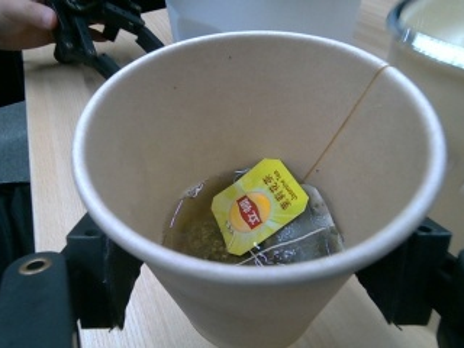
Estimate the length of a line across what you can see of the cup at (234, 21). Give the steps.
Physical size ~ 17.9 cm
Endpoints: (170, 21), (354, 21)
Size in pixels = 354 - 170 = 184 px
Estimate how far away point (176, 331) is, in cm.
16.9
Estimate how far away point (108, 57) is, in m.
0.333
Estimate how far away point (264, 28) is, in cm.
24.8
